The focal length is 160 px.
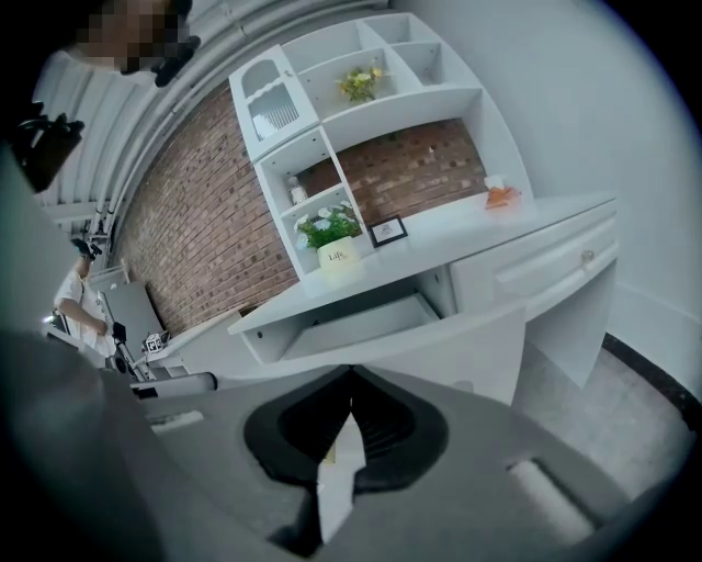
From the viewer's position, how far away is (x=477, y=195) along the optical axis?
65.2 cm

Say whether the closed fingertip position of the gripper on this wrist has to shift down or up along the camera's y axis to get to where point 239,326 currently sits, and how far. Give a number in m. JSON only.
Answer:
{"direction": "down", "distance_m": 0.029}

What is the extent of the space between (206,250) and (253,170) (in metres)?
0.66

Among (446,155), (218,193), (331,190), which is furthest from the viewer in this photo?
(218,193)

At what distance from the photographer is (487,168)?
0.59 metres

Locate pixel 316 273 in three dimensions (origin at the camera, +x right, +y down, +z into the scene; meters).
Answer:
(-0.116, -0.024, 0.525)

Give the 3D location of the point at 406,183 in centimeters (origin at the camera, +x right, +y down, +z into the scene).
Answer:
(27.6, -49.9, 75.5)

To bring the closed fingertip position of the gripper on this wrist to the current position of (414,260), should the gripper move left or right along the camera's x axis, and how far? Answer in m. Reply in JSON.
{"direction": "right", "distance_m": 0.095}

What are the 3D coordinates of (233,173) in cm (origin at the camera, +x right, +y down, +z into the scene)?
(-75.8, -68.2, 80.7)

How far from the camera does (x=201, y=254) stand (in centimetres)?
96.8

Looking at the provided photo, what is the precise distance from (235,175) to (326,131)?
0.72 metres

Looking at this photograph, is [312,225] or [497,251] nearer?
[497,251]

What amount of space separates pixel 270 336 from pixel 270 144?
65.4 centimetres

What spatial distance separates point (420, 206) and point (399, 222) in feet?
0.65

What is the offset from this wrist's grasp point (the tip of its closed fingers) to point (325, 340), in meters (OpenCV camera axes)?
(-0.070, 0.115, 0.342)

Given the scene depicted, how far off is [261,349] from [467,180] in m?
1.15

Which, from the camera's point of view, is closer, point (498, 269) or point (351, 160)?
point (498, 269)

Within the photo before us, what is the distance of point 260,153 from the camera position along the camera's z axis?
0.48 metres

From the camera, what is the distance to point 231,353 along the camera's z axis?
751 millimetres

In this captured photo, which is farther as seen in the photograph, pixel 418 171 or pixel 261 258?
pixel 261 258

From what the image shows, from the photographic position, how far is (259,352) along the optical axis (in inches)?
12.10

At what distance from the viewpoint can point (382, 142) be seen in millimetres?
705

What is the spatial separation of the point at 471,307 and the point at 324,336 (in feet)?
1.22

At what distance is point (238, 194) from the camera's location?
0.84m

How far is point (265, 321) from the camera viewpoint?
0.25 meters

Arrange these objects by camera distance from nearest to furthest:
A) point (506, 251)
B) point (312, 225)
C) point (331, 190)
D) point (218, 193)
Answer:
point (506, 251) → point (312, 225) → point (331, 190) → point (218, 193)

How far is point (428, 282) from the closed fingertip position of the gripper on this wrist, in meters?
0.28
